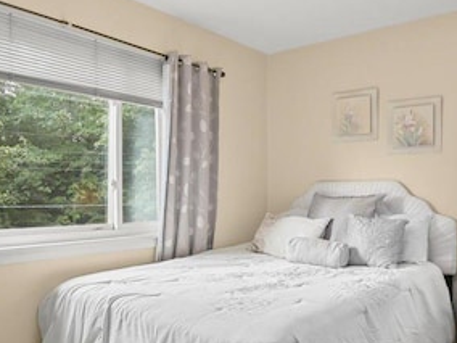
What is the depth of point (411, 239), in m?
3.125
